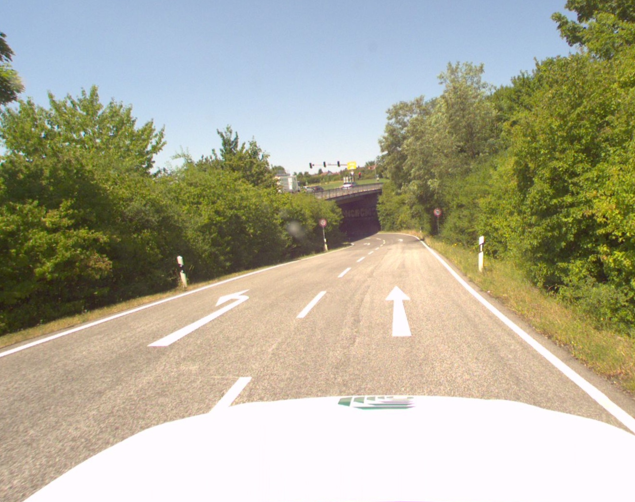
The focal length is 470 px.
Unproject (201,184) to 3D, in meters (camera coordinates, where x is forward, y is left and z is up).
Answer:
(19.66, 4.61, 2.73)

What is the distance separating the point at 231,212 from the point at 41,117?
717 centimetres

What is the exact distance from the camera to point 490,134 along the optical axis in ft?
95.0

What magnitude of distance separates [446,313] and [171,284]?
32.8 ft

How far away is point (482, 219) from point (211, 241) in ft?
35.3

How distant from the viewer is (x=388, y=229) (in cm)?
6796

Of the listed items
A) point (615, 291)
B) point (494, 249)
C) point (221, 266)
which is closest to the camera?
point (615, 291)

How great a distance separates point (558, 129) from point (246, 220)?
14.4 m

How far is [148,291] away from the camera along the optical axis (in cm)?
1349

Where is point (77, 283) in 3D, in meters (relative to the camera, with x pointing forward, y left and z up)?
(11.92, 5.62, -0.73)

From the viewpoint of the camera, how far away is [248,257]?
2203cm

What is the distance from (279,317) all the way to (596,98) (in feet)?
21.5

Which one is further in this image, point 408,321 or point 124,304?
point 124,304

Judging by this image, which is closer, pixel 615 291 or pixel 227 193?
pixel 615 291

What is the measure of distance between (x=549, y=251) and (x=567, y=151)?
278cm

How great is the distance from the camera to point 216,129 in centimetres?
3292

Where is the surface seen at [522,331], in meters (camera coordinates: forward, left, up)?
(6.17, -2.84, -1.09)

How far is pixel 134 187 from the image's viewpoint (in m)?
13.8

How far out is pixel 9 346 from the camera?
23.3ft

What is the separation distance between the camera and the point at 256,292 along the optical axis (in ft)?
37.4

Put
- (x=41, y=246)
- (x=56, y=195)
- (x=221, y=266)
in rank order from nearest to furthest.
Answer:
(x=41, y=246) → (x=56, y=195) → (x=221, y=266)

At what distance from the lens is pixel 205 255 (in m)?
16.3

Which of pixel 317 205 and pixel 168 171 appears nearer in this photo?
pixel 168 171
